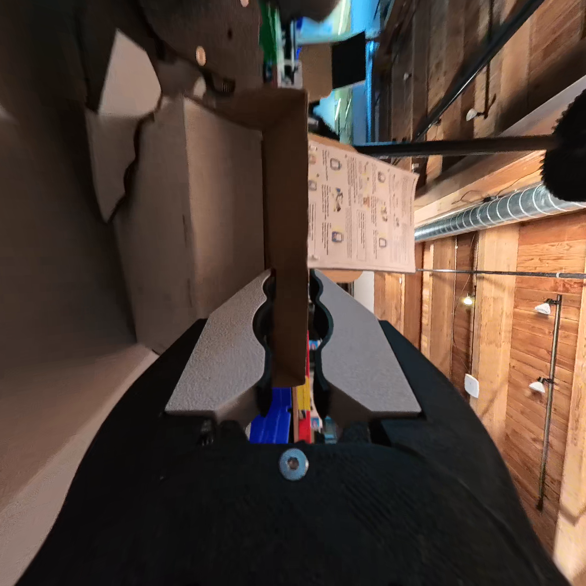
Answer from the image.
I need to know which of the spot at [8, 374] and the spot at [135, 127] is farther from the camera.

the spot at [135, 127]

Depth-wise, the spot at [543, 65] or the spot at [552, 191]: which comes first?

the spot at [552, 191]

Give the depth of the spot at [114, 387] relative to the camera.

183mm

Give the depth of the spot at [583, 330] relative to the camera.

2016mm

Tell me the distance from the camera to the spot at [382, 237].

657mm

